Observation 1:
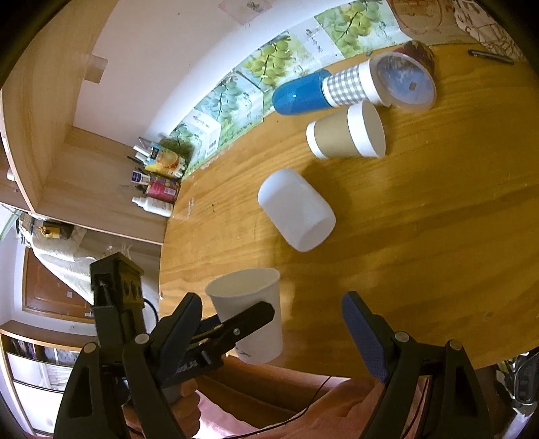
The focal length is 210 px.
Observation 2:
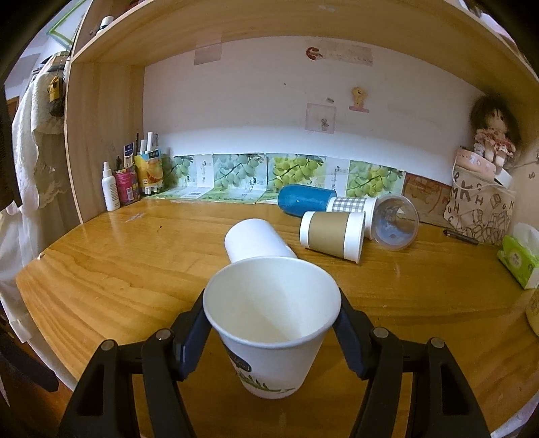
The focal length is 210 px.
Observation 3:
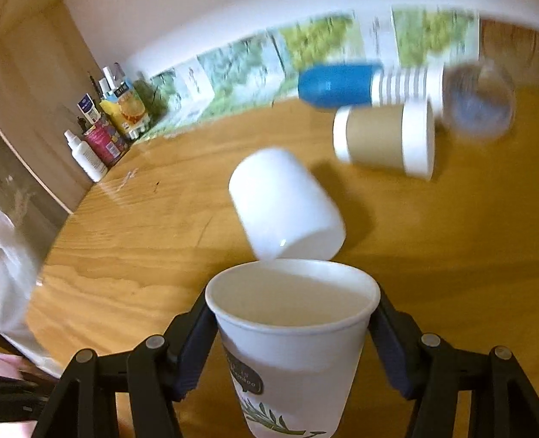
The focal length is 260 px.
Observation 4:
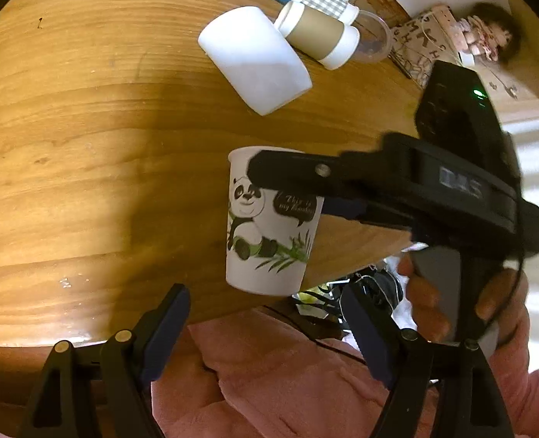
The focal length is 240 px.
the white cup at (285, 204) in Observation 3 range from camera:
7 inches
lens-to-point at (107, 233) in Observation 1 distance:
19 inches
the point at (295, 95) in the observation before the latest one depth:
15 inches
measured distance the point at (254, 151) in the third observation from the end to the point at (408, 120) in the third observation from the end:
16 inches
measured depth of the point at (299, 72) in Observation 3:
17 inches
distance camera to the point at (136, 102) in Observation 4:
6 inches
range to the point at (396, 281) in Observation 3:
6 inches
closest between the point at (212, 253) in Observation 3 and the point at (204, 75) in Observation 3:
The point at (212, 253) in Observation 3
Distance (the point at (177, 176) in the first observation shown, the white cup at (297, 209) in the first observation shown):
20 inches
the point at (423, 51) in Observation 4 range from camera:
14 inches
